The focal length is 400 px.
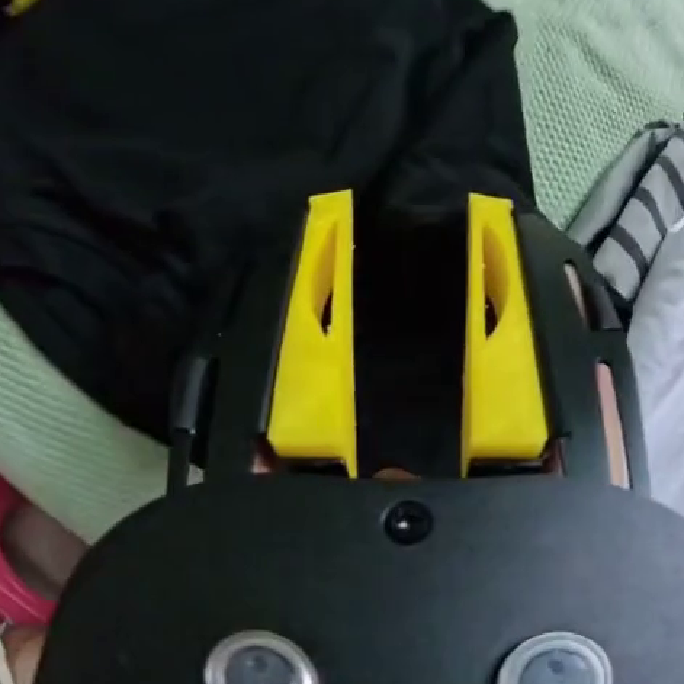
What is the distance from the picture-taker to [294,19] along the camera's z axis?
0.163 metres

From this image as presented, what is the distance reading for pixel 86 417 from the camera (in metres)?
0.186

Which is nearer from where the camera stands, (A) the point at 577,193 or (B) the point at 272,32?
(B) the point at 272,32

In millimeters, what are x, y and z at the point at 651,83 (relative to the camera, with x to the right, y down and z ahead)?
(243, -189, 208)

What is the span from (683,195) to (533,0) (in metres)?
0.172

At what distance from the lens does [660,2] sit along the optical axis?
20.5 cm

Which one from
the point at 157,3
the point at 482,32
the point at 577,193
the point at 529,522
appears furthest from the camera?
the point at 577,193

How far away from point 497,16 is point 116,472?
0.336m

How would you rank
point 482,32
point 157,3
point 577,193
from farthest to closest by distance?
1. point 577,193
2. point 482,32
3. point 157,3

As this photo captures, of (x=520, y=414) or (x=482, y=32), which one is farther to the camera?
(x=482, y=32)

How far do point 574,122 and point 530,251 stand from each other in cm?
19.8

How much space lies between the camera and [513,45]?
183mm

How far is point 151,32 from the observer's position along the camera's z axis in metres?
0.153

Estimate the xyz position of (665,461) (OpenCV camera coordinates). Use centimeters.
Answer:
(19.1, 9.0, 20.2)

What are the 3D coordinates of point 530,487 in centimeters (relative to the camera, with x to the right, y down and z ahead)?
(2.5, 2.2, 5.4)

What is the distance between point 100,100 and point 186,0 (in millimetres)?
68

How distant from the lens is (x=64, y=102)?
0.155 meters

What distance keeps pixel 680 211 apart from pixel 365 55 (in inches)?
8.74

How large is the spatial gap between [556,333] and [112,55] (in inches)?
8.77

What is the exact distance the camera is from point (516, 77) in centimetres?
18.6

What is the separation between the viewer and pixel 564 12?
187 mm

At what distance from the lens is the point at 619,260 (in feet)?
0.616

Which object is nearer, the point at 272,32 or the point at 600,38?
the point at 272,32
